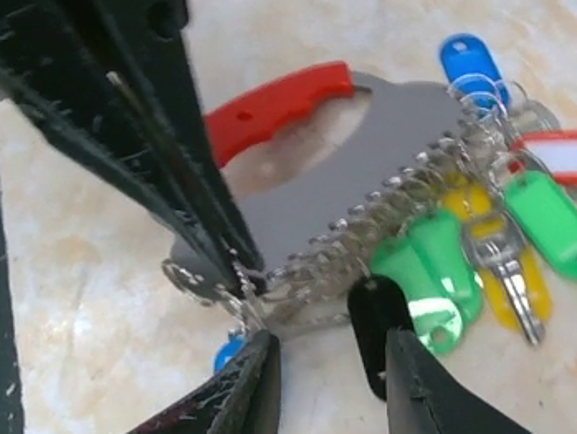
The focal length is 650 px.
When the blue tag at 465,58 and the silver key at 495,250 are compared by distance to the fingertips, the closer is the silver key.
